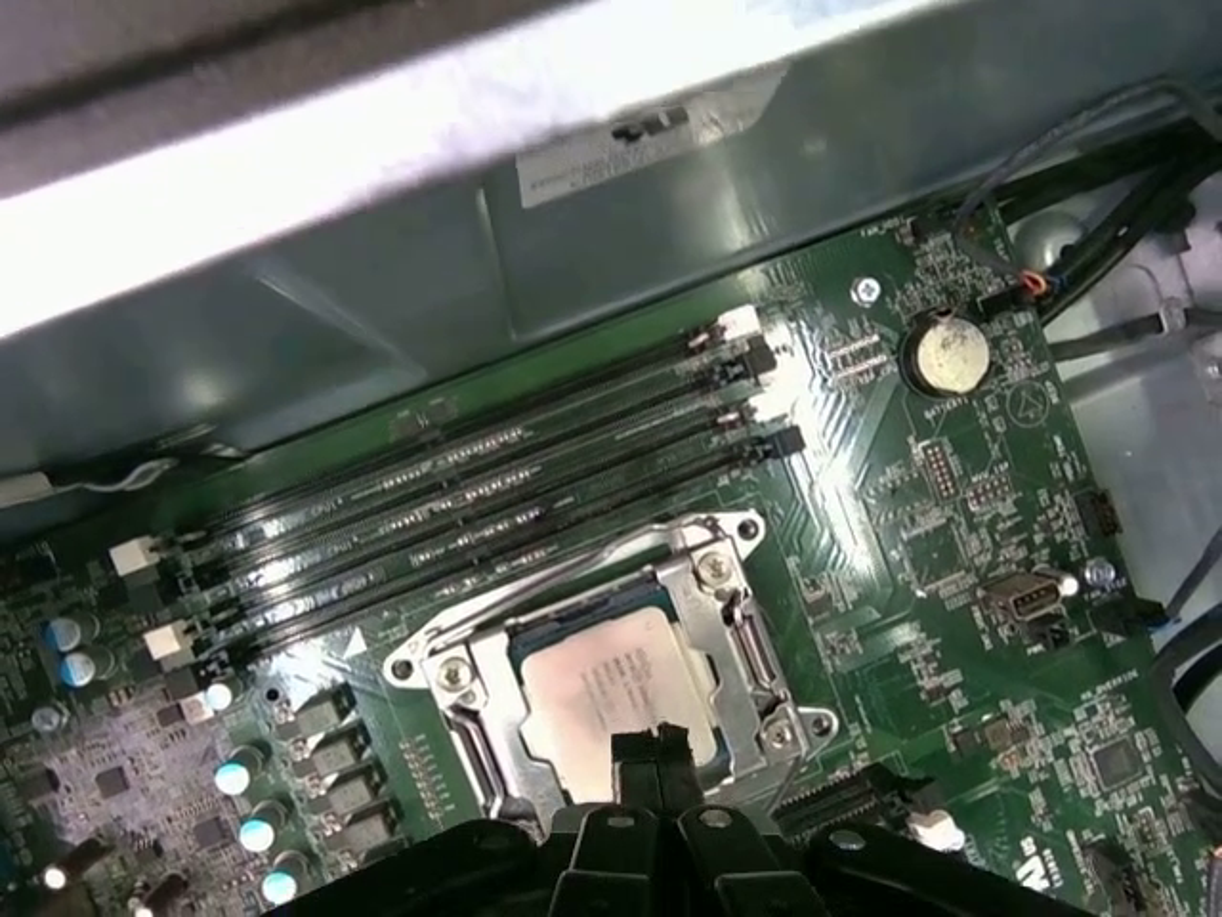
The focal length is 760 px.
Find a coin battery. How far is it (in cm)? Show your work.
Pixel: (942, 350)
Edges: (900, 352), (990, 352)
Size in the image = 990 − 900 = 90 px
Real size ≈ 2.3 cm
Distance = focal length × real size ÷ size in the image = 760 × 2.3 ÷ 90 = 19.4 cm
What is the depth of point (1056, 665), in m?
0.206
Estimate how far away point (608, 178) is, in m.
0.091
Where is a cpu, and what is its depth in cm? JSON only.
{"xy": [604, 669], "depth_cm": 18.6}
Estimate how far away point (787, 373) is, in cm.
19.7
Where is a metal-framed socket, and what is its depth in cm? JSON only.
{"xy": [443, 673], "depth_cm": 18.5}
